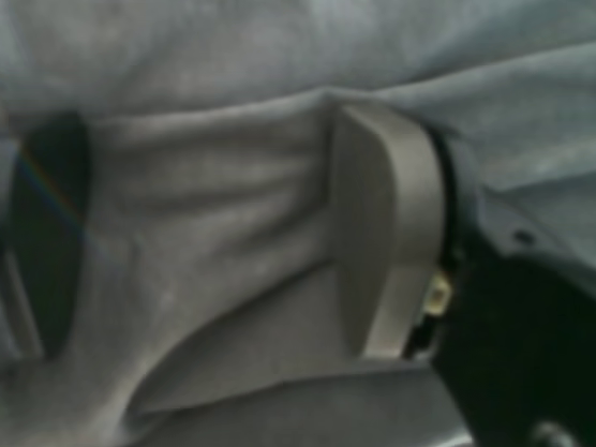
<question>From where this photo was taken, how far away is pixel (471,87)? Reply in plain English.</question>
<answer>The distance between the lens and pixel (471,87) is 0.103 m.</answer>
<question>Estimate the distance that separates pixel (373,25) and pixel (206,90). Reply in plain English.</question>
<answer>The straight-line distance between pixel (373,25) and pixel (206,90) is 0.030 m.</answer>
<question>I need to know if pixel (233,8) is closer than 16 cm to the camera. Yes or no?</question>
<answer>yes</answer>
